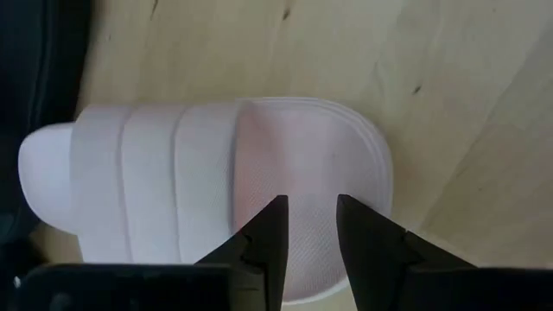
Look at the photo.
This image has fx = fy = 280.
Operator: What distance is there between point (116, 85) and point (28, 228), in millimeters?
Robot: 172 millimetres
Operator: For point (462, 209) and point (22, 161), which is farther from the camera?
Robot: Point (22, 161)
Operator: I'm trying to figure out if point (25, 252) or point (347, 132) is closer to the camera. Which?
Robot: Point (347, 132)
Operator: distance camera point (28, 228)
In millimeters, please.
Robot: 252 millimetres
